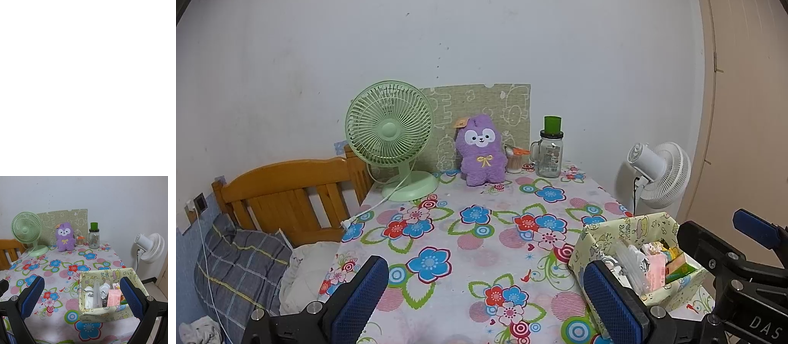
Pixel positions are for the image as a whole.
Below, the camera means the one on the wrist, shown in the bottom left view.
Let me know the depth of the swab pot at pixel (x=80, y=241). about 0.757 m
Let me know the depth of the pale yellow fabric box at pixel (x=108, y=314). about 0.202 m
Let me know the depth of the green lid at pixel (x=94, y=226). about 0.664 m
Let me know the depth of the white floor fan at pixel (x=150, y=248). about 0.690 m
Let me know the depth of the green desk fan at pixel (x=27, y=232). about 0.548 m
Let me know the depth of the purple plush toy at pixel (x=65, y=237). about 0.699 m
